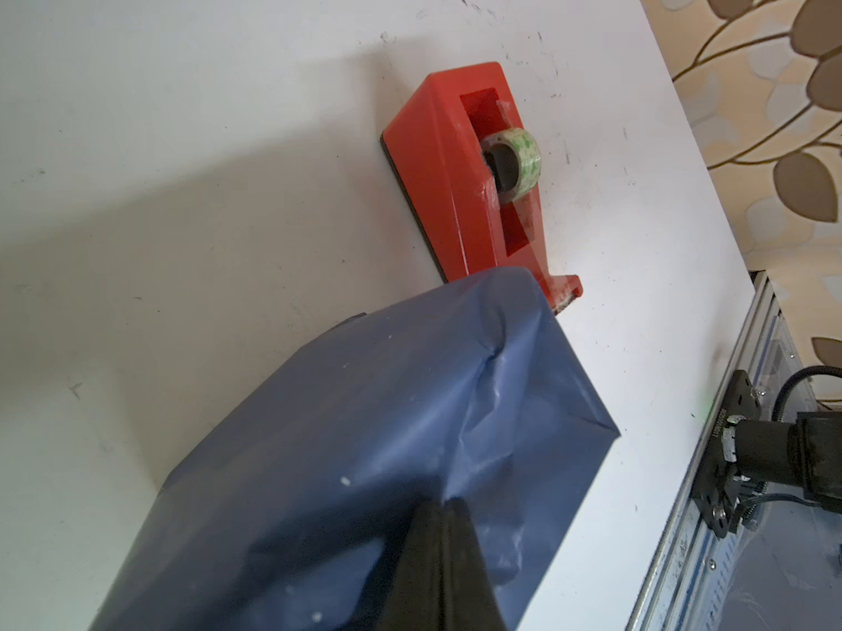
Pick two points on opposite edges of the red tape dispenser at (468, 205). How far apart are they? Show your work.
Actual size: about 7.9 cm
Endpoints: (420, 227), (539, 173)
Size in the image = sqrt((539 - 420)^2 + (227 - 173)^2) = 131 px
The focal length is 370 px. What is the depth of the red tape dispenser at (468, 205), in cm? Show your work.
Depth = focal length * actual size / size in the image = 370 * 7.9 / 131 = 22.3 cm
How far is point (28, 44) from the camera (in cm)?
15.8
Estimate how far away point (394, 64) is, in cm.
25.9
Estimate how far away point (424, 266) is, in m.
0.252
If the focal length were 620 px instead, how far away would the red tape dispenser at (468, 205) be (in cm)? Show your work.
Depth = focal length * actual size / size in the image = 620 * 7.9 / 131 = 37.4 cm
